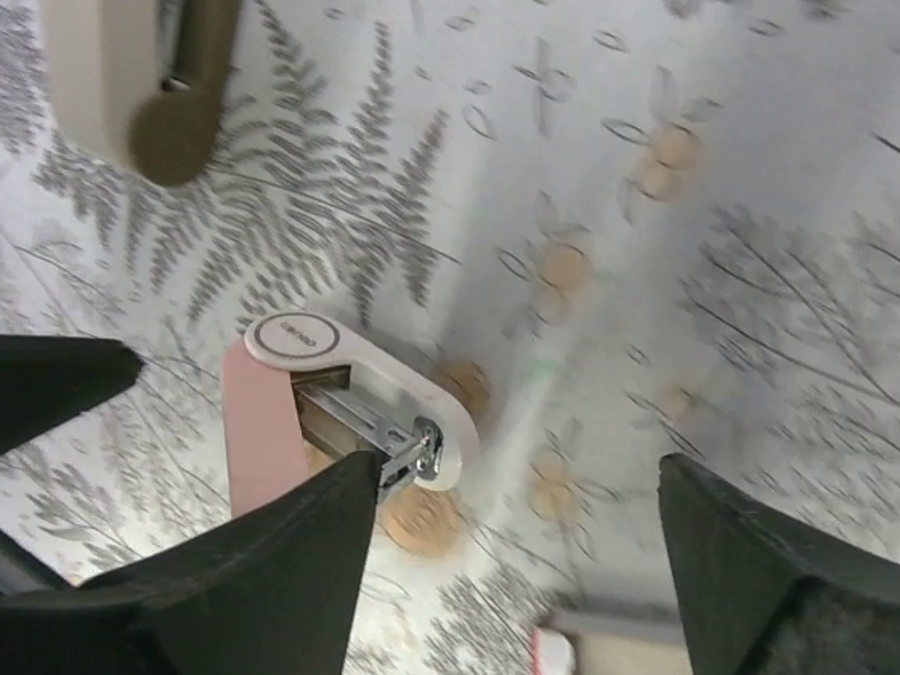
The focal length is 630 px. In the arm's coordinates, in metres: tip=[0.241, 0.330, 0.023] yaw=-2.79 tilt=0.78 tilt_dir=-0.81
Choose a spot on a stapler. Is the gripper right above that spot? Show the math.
Stapler: at (137, 76)
Going straight down, the gripper lands at: (540, 452)
Gap right in the picture: about -0.097 m
Gap up in the picture: about 0.095 m
Picture right, in the arm's axes = (cos(yaw), sin(yaw)) = (cos(-2.79), sin(-2.79)) = (-0.939, -0.344)
Picture up, in the arm's axes = (-sin(yaw), cos(yaw)) = (0.344, -0.939)
Move = gap right * picture right + gap up * picture up = -0.097 * (-0.939, -0.344) + 0.095 * (0.344, -0.939) = (0.124, -0.056) m
New position = tip + move = (0.241, 0.330) + (0.124, -0.056) = (0.365, 0.274) m
Length of the move = sqrt(0.124^2 + (-0.056)^2) = 0.136 m
Lined up (within 0.02 m)? 0.136 >= 0.02, so no
